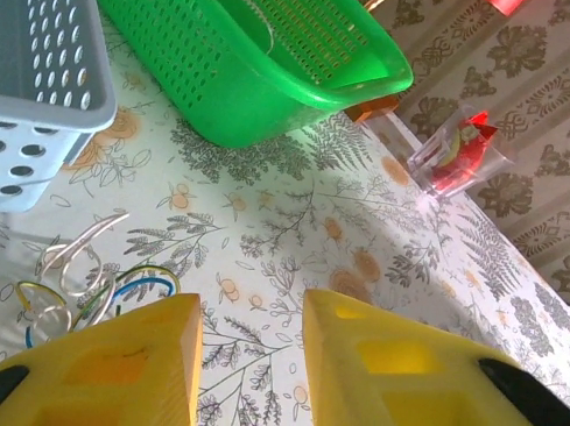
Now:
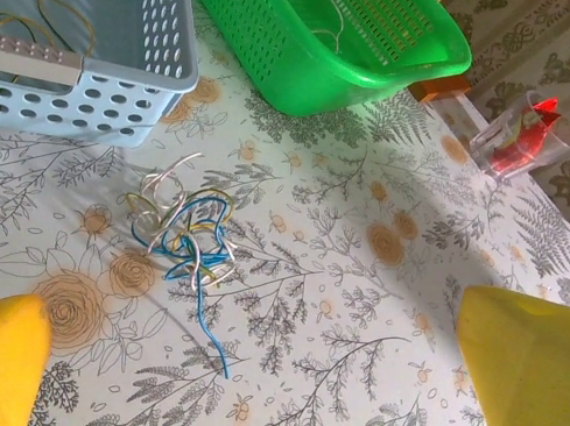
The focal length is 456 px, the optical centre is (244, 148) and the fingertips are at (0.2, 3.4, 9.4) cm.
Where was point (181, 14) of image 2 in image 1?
[83, 22]
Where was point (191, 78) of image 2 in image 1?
[106, 109]
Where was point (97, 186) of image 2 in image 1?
out of view
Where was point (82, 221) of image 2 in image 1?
out of view
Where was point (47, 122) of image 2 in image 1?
out of view
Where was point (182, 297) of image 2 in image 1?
out of view
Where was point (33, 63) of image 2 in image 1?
out of view
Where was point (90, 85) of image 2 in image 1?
out of view
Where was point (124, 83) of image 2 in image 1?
out of view
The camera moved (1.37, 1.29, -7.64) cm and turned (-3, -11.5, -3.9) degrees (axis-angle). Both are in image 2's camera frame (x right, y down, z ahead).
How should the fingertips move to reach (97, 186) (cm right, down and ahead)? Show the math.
Match in image 1: out of view, so can't triangulate
Estimated depth ≈ 28.4 cm
Right of the camera = (x - centre x) · depth / focal length = (97 - 244) · 28.4 / 456 = -9.2 cm
Down from the camera = (y - centre y) · depth / focal length = (186 - 148) · 28.4 / 456 = 2.4 cm
From the fingertips = (right, down, depth) - fingertips = (-9.2, 2.4, 28.4) - (0.2, 3.4, 9.4) = (-9.4, -1.0, 19.0) cm
Between the fingers? no
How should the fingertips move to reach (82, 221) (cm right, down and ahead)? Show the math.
Match in image 1: out of view, so can't triangulate
Estimated depth ≈ 26.7 cm
Right of the camera = (x - centre x) · depth / focal length = (82 - 244) · 26.7 / 456 = -9.5 cm
Down from the camera = (y - centre y) · depth / focal length = (221 - 148) · 26.7 / 456 = 4.3 cm
From the fingertips = (right, down, depth) - fingertips = (-9.5, 4.3, 26.7) - (0.2, 3.4, 9.4) = (-9.7, 0.9, 17.3) cm
Between the fingers? no
